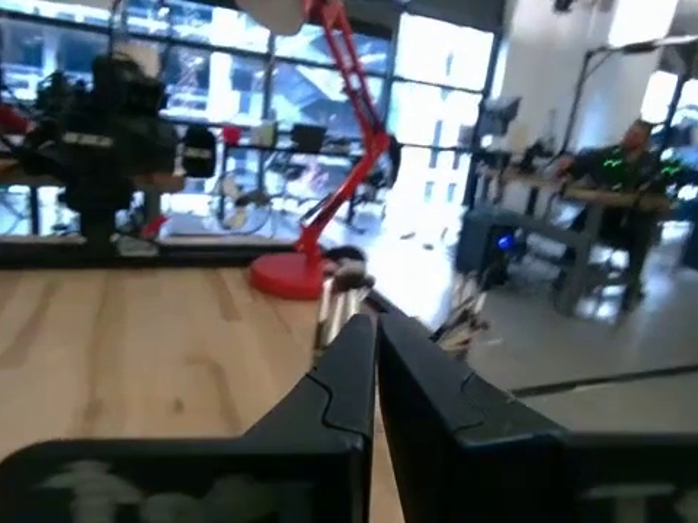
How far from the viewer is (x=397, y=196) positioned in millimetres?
5480

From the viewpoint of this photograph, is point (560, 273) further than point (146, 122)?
Yes

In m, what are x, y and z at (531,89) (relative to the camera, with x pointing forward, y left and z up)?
(5.147, -1.977, 1.870)

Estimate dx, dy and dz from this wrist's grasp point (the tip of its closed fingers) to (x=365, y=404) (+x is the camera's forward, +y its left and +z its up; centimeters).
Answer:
(-4.4, 0.6, -0.2)

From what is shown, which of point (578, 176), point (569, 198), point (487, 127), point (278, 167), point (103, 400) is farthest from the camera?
point (278, 167)

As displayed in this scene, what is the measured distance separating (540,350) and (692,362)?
90.4 centimetres

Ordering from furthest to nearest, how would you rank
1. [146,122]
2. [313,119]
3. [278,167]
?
[313,119], [278,167], [146,122]

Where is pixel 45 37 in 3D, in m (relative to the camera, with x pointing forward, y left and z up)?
(3.442, 2.271, 1.683)

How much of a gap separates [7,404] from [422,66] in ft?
17.92

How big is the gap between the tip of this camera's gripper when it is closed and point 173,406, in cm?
35.3

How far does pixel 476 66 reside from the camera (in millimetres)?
5267

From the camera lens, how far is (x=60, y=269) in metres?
0.67

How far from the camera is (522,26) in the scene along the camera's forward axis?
504.5 cm

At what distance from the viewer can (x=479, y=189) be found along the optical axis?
13.243 ft

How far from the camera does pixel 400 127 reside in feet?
17.54

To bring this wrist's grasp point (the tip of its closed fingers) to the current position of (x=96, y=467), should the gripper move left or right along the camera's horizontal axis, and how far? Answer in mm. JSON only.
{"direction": "left", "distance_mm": 26}

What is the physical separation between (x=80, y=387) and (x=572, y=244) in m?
3.37

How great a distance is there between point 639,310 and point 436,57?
3325 mm

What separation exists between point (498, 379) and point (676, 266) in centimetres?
348.9

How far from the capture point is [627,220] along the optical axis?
331.7cm

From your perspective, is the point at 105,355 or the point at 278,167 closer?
the point at 105,355

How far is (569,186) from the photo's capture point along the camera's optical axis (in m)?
3.23

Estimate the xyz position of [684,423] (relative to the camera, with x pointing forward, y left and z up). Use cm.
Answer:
(209.1, -146.3, -70.8)

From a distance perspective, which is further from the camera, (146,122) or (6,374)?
(146,122)

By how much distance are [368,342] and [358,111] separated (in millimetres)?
693

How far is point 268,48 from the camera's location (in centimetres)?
451.6

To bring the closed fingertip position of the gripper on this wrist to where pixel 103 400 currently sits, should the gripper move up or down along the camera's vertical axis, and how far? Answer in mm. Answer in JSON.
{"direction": "down", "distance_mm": 101}
